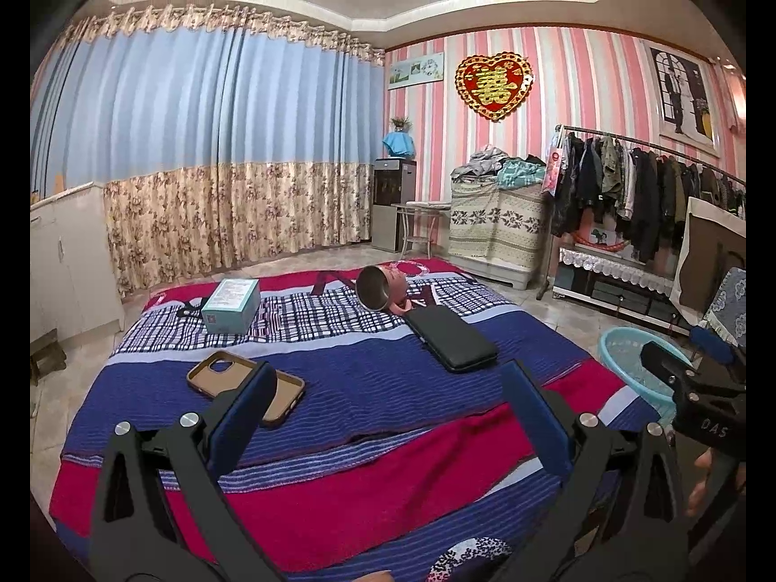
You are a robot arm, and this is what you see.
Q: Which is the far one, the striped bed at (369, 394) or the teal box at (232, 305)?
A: teal box
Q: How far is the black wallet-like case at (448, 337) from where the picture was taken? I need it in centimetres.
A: 37.2
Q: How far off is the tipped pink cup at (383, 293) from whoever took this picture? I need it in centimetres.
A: 45.2
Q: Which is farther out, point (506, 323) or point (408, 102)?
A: point (408, 102)
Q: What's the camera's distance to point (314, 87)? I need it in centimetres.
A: 220.0
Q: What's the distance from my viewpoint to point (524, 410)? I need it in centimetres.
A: 8.3
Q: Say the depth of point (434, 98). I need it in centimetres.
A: 247.1
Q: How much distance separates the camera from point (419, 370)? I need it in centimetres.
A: 32.4
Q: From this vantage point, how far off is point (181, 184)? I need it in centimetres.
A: 163.8
